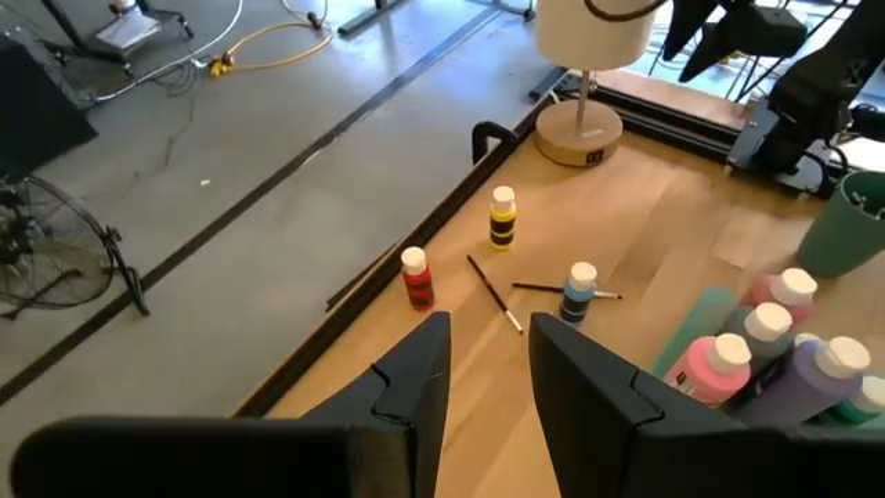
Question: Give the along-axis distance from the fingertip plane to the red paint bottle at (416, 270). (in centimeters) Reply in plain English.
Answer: The forward distance from the fingertips along the tool axis to the red paint bottle at (416, 270) is 38.6 cm.

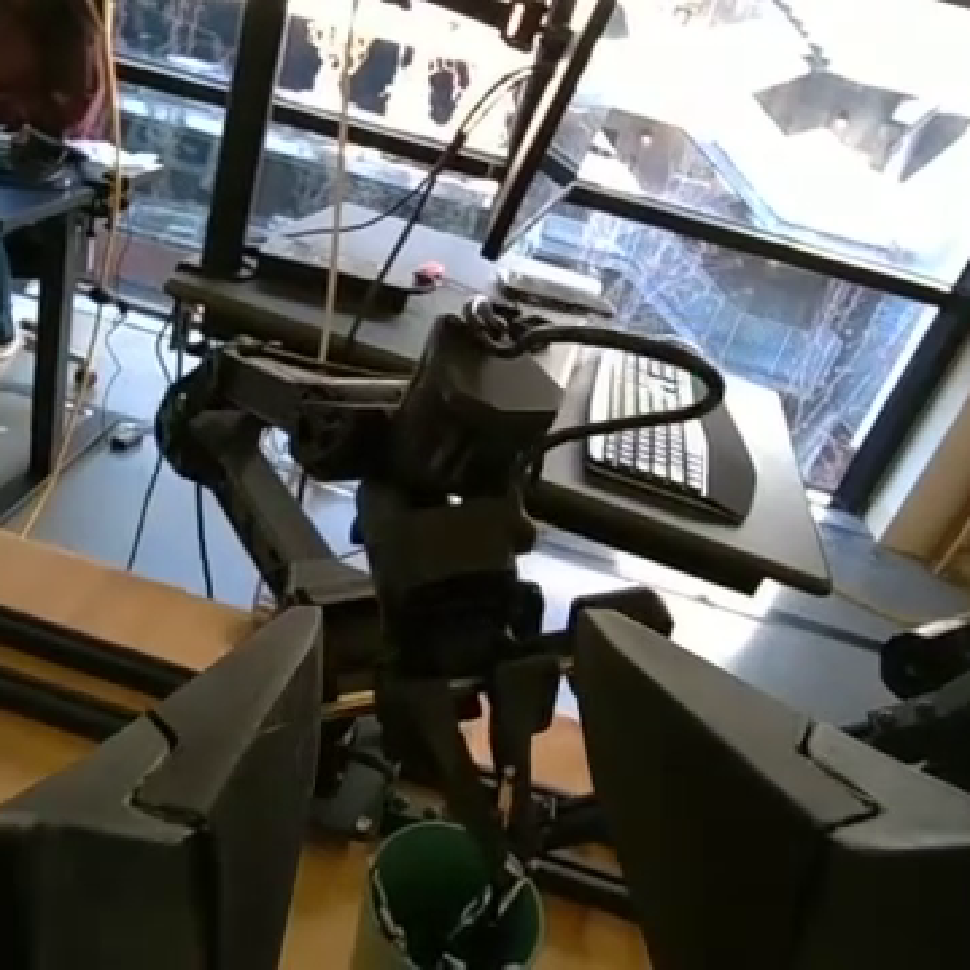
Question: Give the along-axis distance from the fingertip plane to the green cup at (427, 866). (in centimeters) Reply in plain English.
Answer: The forward distance from the fingertips along the tool axis to the green cup at (427, 866) is 25.2 cm.

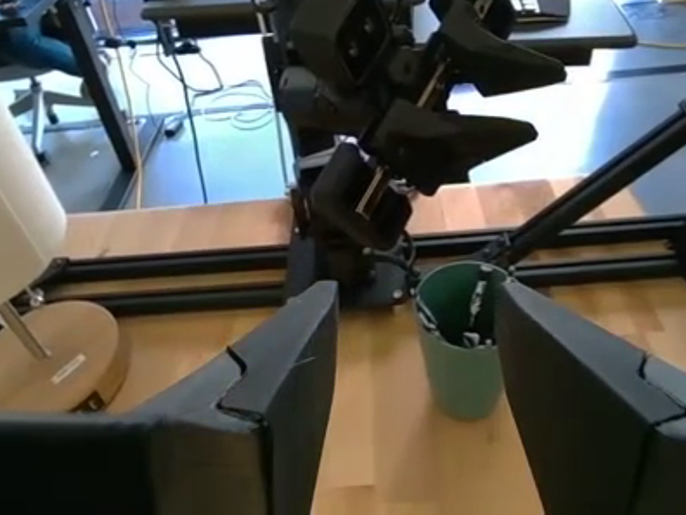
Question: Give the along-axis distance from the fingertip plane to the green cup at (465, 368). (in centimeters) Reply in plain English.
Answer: The forward distance from the fingertips along the tool axis to the green cup at (465, 368) is 25.1 cm.

